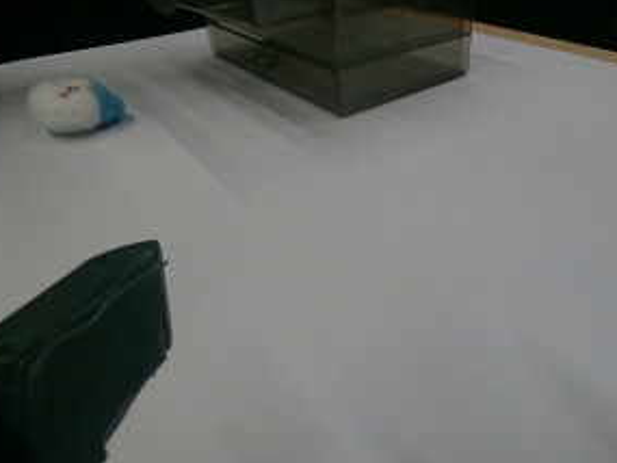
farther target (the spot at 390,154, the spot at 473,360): spot at 390,154
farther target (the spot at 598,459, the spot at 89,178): spot at 89,178
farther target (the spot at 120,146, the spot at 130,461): spot at 120,146
